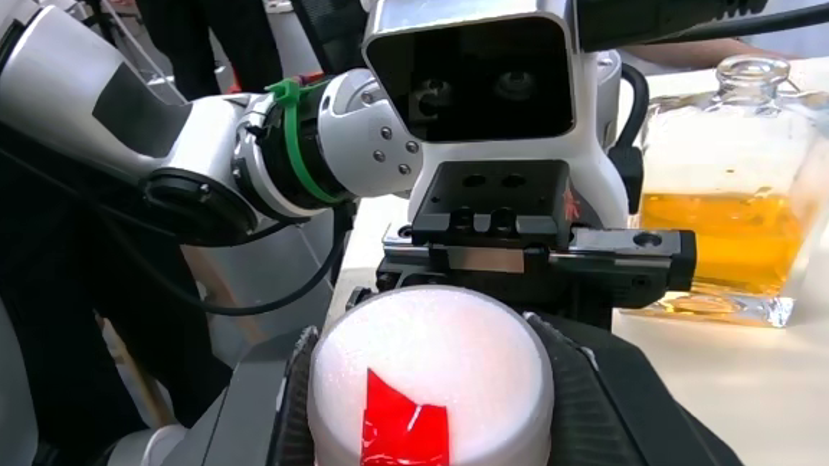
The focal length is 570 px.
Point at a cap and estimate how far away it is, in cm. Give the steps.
Location: (431, 401)
Edge pixels: (308, 412), (549, 429)
Span in pixels = √((549 − 308)² + (429 − 412)²) = 242 px
Real span ≈ 3.4 cm
Distance from the camera = focal length × real span / span in pixels = 570 × 3.4 / 242 = 8.0 cm
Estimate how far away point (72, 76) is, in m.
0.27
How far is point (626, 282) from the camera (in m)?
0.13
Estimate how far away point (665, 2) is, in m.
0.11
